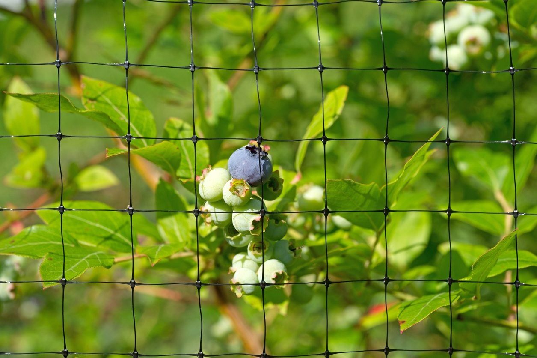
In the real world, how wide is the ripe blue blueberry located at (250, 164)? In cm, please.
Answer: 1.4 centimeters.
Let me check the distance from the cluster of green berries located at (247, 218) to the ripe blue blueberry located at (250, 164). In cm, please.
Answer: 1.6 centimeters.
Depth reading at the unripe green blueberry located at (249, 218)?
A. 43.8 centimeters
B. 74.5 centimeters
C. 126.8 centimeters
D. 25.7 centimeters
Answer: D
